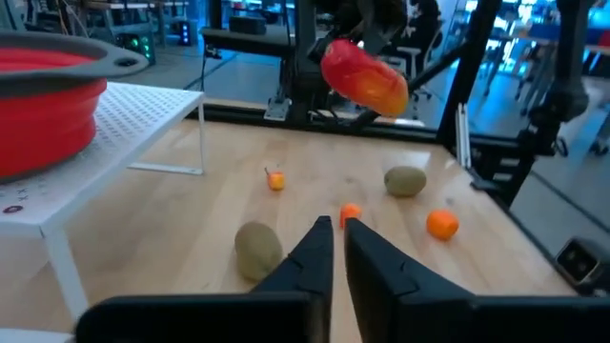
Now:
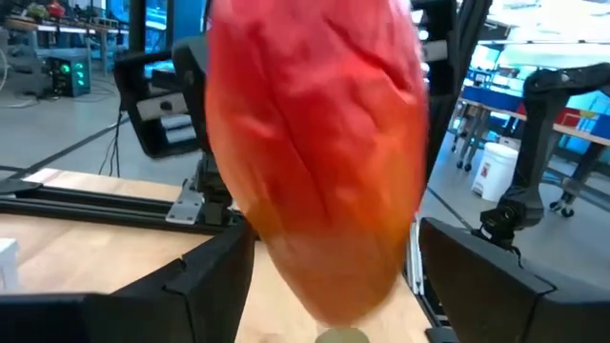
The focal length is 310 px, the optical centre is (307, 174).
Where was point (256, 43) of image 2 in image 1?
moved
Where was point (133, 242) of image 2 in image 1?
[244, 131]
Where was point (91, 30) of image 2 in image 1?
[151, 4]
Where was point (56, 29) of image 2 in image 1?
[124, 6]
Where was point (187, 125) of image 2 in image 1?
out of view
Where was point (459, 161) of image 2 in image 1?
[523, 108]
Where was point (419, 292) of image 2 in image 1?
[467, 165]
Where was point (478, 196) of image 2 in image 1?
hidden
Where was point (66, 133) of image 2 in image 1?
hidden
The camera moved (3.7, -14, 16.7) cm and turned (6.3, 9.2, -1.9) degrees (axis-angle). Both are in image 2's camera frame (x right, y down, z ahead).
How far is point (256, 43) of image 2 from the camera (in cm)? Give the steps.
Same point in image 1: it moved, so can't triangulate
Depth by eye ~ 6.7 cm
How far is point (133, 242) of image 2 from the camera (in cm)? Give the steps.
Same point in image 1: (244, 131)
Lens distortion: small
Corrected for the turn = (244, 131) rotated by (-6.3, -9.2, 1.9) degrees = (192, 161)
Disparity in y = 161 - 242 = -81 px
Pixels from centre = 161 - 174 = -13 px
Depth = (focal length * move down - pixels from centre * move ahead) / disparity = (310 * (-14) - (-13) * 16.7) / (-81) = (-4340 - (-217.1)) / (-81) = -4122.9 / (-81) = 50.9 cm
